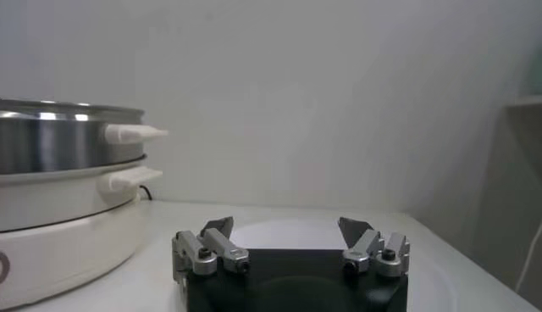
<question>Depth of the steamer near [52, 140] from the viewer (mm)? Just the number.</question>
<answer>287</answer>
<question>Does the white plate near [254, 230] sit beyond the 220 mm mark from the camera? Write 1 for yes and 0 for no.</question>
<answer>1</answer>
<question>Looking at this photo, what's the depth of point [467, 192] (mm)? Just the number.</question>
<answer>696</answer>
